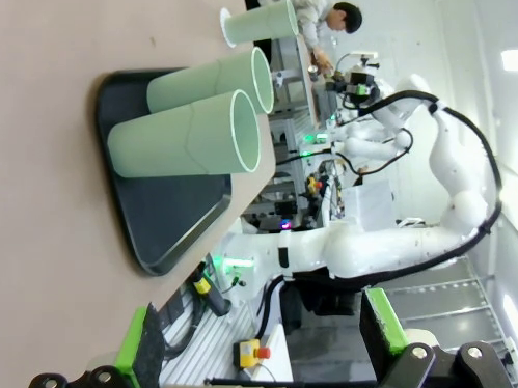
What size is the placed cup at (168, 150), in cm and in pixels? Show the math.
True size ~ 17.1 cm
Edges: (112, 165), (258, 127)
Size in the image = sqrt((258 - 112)**2 + (165 - 127)**2) = 151 px
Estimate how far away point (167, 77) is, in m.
0.496
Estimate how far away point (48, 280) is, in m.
0.308
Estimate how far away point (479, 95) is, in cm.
376.1
